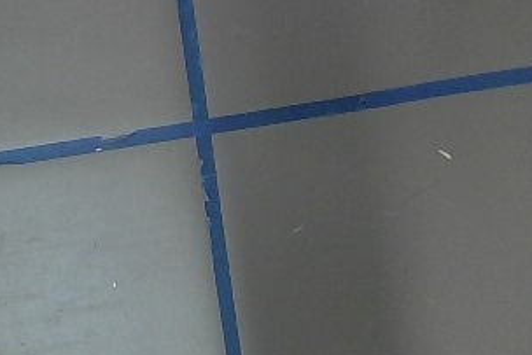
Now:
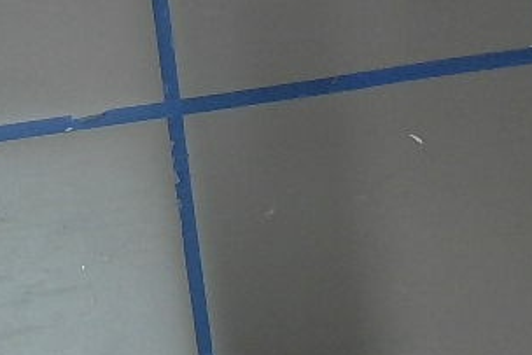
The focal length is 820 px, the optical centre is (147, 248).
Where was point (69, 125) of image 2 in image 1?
[98, 145]
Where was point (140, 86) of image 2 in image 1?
[169, 106]
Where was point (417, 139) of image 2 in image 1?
[445, 154]
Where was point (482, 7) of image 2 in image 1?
[511, 22]
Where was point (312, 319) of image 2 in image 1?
[341, 333]
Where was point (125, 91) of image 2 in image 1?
[153, 111]
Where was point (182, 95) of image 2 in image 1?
[211, 114]
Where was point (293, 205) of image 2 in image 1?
[321, 221]
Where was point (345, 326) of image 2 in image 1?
[374, 339]
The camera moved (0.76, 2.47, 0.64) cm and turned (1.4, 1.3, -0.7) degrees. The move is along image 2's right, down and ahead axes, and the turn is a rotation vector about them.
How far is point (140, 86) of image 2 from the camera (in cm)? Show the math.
Match in image 1: (169, 106)
Lens distortion: small
Corrected for the turn = (169, 106) rotated by (-1.4, -1.3, 0.7) degrees = (152, 127)
Disparity in y = 127 - 86 = 41 px
Pixels from centre = 127 - 248 = -121 px
Depth = (focal length * move down - pixels from centre * move ahead) / disparity = (820 * 2.47 - (-121) * 0.64) / 41 = (2025.4 - (-77.44)) / 41 = 2102.84 / 41 = 51.3 cm
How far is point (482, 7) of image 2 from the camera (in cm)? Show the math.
Match in image 1: (511, 22)
Lens distortion: small
Corrected for the turn = (511, 22) rotated by (-1.4, -1.3, 0.7) degrees = (489, 50)
Disparity in y = 50 - 7 = 43 px
Pixels from centre = 50 - 248 = -198 px
Depth = (focal length * move down - pixels from centre * move ahead) / disparity = (820 * 2.47 - (-198) * 0.64) / 43 = (2025.4 - (-126.72)) / 43 = 2152.12 / 43 = 50.0 cm
